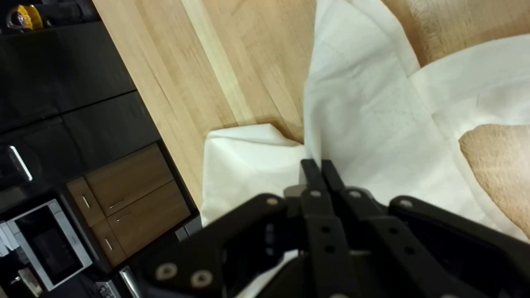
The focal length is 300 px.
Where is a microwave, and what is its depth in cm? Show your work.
Location: (41, 228)
Opposite edges: (29, 210), (70, 277)
Size in the image = √((70 - 29)² + (277 - 210)²) = 79 px
True size ≈ 55.0 cm
Distance from the camera = focal length × true size / size in the image = 300 × 55.0 / 79 = 208.9 cm
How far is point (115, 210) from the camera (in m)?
2.24
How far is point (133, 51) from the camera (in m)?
0.39
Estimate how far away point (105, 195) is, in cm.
221.1
